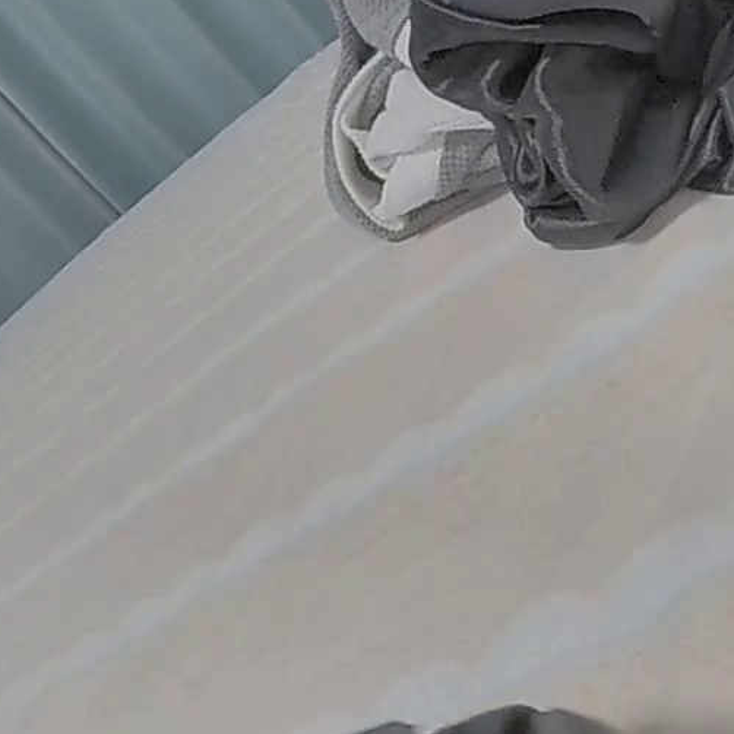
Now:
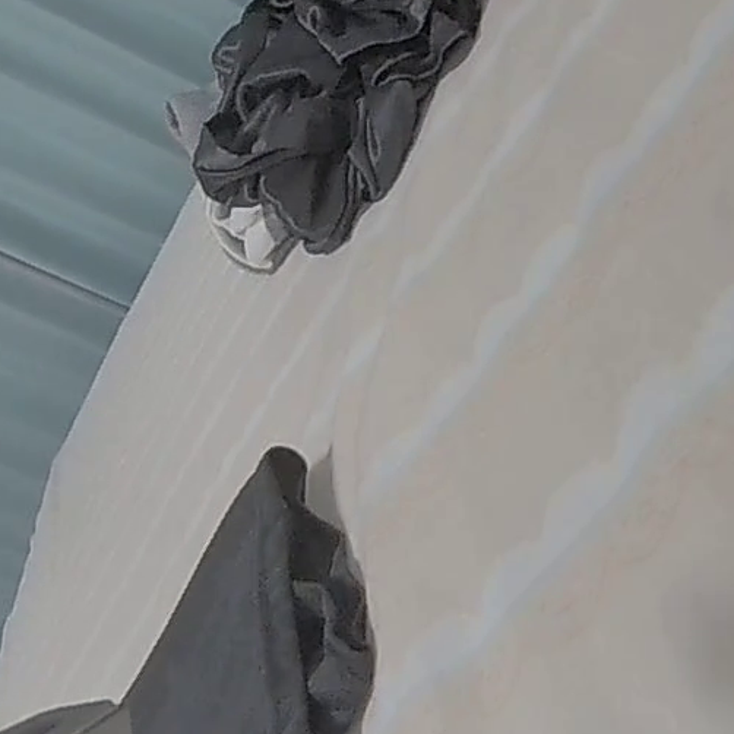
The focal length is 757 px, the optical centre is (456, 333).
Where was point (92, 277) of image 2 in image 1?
[99, 172]
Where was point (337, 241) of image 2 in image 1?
[621, 232]
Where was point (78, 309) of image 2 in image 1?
[69, 198]
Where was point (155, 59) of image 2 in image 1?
out of view
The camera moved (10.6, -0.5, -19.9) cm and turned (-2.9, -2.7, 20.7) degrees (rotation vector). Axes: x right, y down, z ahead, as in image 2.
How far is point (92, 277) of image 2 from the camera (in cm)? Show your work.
In image 1: (99, 172)
Lens distortion: too large to triangulate
Estimated depth ≈ 171.9 cm
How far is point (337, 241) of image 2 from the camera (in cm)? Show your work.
In image 1: (621, 232)
Lens distortion: small
Corrected for the turn = (621, 232) rotated by (2.9, 2.7, -20.7) degrees = (605, 133)
Disparity in x = 605 - 337 = 268 px
Pixels from centre = 605 - 456 = 149 px
Depth = (focal length · move right - pixels from centre · move ahead) / disparity = (757 · 10.6 - 149 · (-19.9)) / 268 = (8024.2 - (-2965.1)) / 268 = 10989.3 / 268 = 41.0 cm
